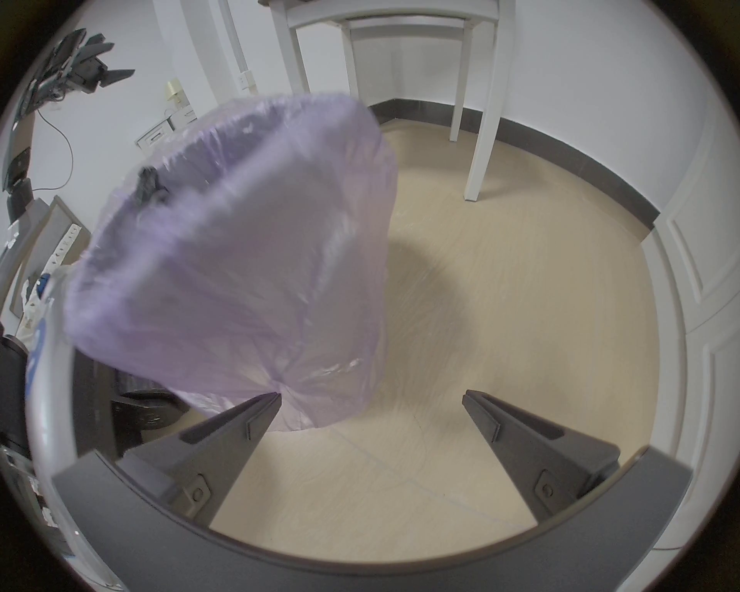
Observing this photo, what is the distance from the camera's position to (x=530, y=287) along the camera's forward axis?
0.28m

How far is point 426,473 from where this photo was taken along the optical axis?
7.13 inches

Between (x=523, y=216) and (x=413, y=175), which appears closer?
(x=523, y=216)

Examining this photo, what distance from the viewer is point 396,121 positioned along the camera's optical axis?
2.246 feet

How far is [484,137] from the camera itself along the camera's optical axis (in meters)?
0.26

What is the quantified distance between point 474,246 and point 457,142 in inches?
19.62

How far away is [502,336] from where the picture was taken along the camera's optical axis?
0.811 feet

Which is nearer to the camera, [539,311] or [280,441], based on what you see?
[280,441]

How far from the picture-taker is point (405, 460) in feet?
0.63

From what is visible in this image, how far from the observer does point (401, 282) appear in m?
0.30

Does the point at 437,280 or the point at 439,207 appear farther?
the point at 439,207

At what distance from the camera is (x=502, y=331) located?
0.824 ft

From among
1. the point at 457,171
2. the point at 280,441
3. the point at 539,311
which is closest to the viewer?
the point at 280,441

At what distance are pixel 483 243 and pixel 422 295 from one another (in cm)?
16.3

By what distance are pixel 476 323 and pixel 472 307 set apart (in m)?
0.03

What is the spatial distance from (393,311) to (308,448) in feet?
0.71

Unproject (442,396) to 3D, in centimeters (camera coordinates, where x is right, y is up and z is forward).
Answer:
(9.0, -12.4, 22.3)

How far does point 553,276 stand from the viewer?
28.0 centimetres

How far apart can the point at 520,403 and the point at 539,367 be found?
61 millimetres

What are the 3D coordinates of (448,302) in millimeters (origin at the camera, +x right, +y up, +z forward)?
(115, -10, 281)

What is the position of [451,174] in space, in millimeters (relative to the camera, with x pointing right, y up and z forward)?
(209, 309, 440)

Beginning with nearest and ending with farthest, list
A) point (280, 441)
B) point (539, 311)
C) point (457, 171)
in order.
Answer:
point (280, 441)
point (539, 311)
point (457, 171)

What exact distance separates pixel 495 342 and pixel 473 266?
5.03 inches
